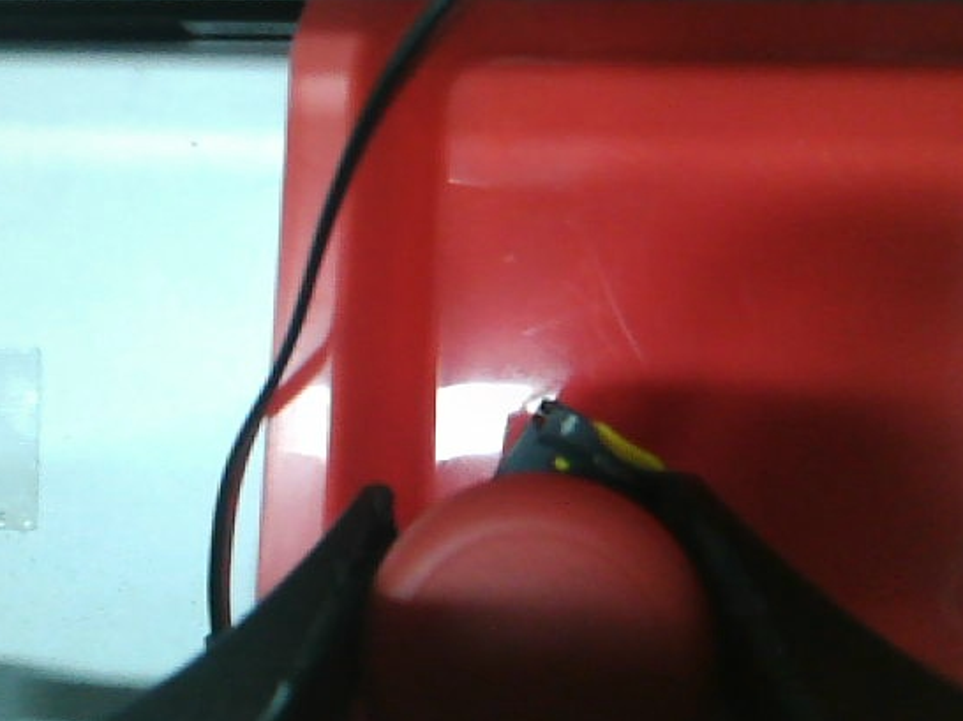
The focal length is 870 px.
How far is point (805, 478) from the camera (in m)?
0.177
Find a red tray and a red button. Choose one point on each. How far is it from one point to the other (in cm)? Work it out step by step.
Red tray: pixel (812, 228), depth ~ 17.9 cm
Red button: pixel (538, 624), depth ~ 8.2 cm
Gap across the image ~ 7.5 cm
Depth gap = 17.9 - 8.2 = 9.7 cm
Distance = sqrt(gap across the image**2 + depth gap**2) = sqrt(7.5**2 + 9.7**2) = 12.3 cm
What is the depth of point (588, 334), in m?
0.183
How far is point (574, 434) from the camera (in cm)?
12.1
